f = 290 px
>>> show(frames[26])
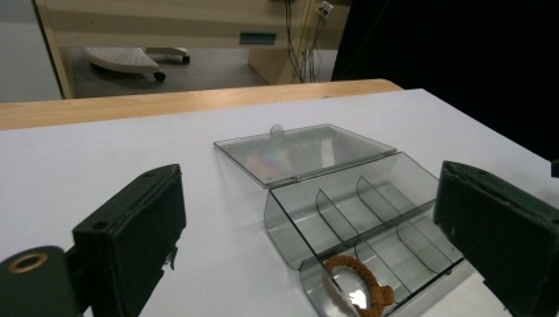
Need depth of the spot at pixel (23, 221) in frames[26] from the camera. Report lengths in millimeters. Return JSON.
{"answer_mm": 223}
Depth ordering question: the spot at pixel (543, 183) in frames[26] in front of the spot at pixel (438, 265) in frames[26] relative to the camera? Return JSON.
{"answer": false}
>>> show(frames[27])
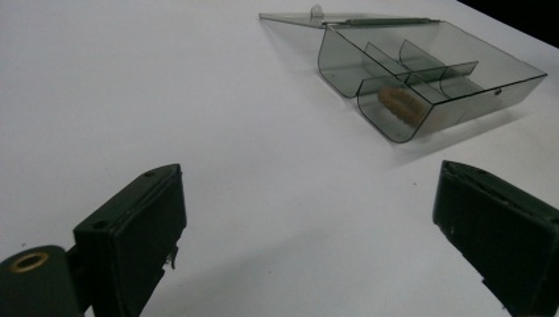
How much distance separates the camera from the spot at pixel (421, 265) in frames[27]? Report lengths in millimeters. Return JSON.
{"answer_mm": 152}
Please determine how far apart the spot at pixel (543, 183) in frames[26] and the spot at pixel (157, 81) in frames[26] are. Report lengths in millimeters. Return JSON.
{"answer_mm": 1840}
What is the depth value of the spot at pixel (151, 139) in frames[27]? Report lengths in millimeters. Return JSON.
{"answer_mm": 180}
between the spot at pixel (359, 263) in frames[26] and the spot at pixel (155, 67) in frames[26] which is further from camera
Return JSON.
{"answer": "spot at pixel (155, 67) in frames[26]"}
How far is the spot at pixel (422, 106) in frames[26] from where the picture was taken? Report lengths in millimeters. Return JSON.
{"answer_mm": 574}
